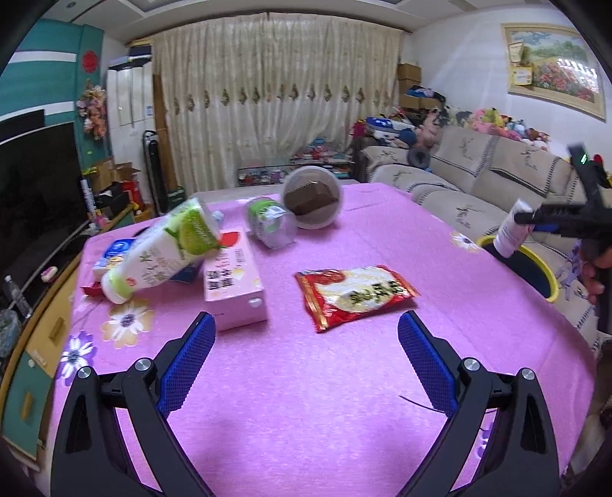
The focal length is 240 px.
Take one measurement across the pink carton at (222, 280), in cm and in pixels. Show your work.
Actual size ~ 4.8 cm
Opposite edges: (204, 285), (258, 271)
Size in pixels = sqrt((258 - 204)**2 + (285 - 271)**2) = 56 px
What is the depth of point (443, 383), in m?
0.061
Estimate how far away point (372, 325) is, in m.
0.198
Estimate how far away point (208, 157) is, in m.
2.415
